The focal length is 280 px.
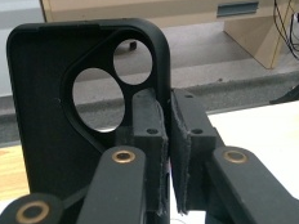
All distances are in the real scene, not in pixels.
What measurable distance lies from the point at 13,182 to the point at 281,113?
0.373 meters

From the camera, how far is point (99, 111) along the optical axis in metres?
1.414

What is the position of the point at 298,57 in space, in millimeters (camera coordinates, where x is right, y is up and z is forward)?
(871, 323, 1661)

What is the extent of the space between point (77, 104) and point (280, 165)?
1.248 m

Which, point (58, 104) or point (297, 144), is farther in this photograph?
point (297, 144)

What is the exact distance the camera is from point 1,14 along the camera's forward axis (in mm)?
1107

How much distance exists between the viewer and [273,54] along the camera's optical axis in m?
1.613

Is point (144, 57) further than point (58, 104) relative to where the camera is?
Yes

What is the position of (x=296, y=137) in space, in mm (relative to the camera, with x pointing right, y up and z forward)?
(193, -33, 382)

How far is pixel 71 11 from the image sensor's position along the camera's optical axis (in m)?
1.211

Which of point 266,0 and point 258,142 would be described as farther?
point 266,0

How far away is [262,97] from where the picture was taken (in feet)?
4.872

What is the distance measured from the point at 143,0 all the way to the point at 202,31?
94.1 centimetres

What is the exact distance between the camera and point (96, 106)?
144.2 cm

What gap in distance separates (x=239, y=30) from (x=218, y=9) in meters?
0.572

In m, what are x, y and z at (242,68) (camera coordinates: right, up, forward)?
(0.557, 0.260, 1.688)

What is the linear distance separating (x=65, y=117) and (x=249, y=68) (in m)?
1.689

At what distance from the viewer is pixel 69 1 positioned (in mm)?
1182

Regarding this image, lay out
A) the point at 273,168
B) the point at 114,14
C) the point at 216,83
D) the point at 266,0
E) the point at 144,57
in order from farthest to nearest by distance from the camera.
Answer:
1. the point at 144,57
2. the point at 216,83
3. the point at 266,0
4. the point at 114,14
5. the point at 273,168

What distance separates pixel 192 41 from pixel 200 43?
0.179ft

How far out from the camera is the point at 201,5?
1.339m

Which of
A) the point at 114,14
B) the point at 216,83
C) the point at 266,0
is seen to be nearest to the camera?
the point at 114,14

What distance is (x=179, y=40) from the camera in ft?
6.517
